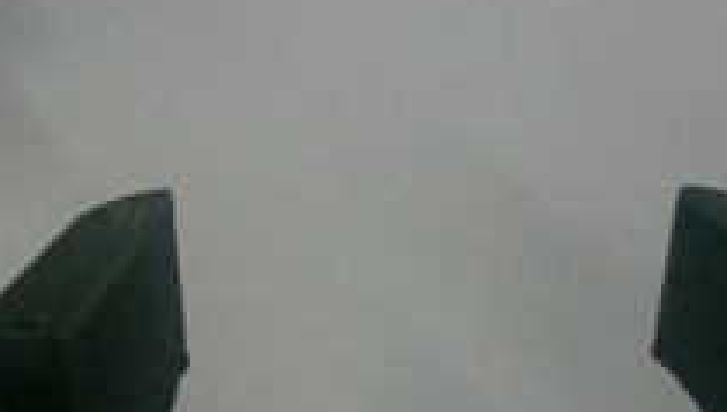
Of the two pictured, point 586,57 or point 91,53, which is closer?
point 586,57

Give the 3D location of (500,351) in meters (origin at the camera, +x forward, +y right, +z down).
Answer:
(0.194, 0.036, 0.038)

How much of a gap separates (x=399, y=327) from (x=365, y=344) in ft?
0.04

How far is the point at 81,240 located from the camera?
89 millimetres

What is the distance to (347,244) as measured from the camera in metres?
0.22

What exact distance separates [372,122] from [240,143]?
0.146ft

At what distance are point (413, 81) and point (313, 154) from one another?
4.0 centimetres

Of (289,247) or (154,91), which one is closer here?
(289,247)

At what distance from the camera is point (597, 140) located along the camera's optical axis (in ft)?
0.72

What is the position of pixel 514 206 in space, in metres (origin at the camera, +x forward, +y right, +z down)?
(0.214, 0.043, 0.000)

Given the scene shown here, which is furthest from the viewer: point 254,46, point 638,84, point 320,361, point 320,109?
point 254,46

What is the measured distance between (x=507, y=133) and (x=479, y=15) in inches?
1.93

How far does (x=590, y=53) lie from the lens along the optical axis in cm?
23.5

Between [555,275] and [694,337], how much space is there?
104 mm

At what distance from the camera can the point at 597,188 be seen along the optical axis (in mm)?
211

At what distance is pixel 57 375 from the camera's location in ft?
0.23

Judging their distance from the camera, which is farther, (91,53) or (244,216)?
(91,53)

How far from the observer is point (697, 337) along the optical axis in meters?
0.10

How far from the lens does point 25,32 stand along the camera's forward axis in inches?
12.07

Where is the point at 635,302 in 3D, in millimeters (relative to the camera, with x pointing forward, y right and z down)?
(192, 70, 25)

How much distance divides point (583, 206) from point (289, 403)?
0.10 m

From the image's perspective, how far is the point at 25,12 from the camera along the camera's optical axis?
1.027 ft

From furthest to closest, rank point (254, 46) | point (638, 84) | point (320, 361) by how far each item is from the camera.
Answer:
point (254, 46) → point (638, 84) → point (320, 361)
